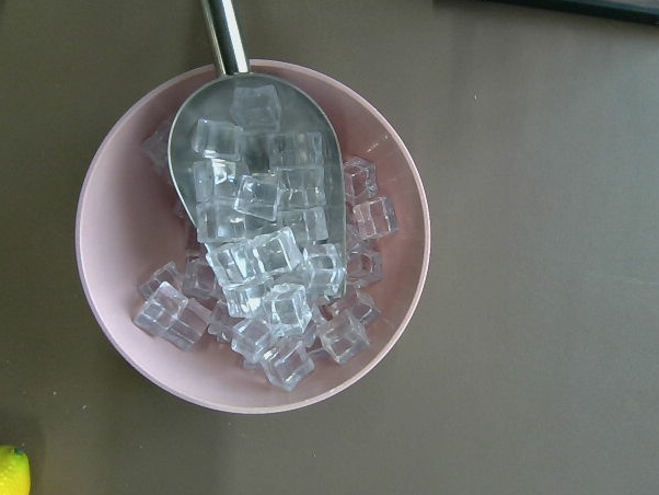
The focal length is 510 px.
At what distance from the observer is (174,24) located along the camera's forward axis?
375mm

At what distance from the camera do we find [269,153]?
0.966 ft

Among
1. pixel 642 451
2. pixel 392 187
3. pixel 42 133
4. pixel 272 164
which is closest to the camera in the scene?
pixel 272 164

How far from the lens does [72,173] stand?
1.229 feet

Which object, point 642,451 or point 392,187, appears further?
point 642,451

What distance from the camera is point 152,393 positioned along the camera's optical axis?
38.1cm

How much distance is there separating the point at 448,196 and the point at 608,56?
6.48 inches

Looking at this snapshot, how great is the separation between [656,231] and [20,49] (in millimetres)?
501

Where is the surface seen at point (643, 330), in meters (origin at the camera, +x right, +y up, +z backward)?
(0.244, -0.064, -0.395)

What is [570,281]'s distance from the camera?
0.392 metres

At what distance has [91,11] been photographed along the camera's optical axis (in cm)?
37.2

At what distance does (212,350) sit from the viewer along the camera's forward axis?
0.337 meters

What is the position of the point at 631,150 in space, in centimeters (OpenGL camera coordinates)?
(23.3, 7.5, -39.1)

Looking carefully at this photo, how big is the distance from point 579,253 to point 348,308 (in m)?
0.199

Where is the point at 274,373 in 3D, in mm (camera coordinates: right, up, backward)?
(-34, -77, -307)

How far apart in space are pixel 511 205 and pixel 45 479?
40.9 centimetres

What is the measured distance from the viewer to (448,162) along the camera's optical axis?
1.263 ft

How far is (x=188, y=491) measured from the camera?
1.261ft

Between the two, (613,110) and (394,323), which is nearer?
(394,323)

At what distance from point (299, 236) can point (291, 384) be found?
90 mm

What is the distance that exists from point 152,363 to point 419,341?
0.196 meters

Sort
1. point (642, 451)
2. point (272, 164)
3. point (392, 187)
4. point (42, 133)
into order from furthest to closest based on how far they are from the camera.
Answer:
1. point (642, 451)
2. point (42, 133)
3. point (392, 187)
4. point (272, 164)

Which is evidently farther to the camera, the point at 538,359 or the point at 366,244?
the point at 538,359
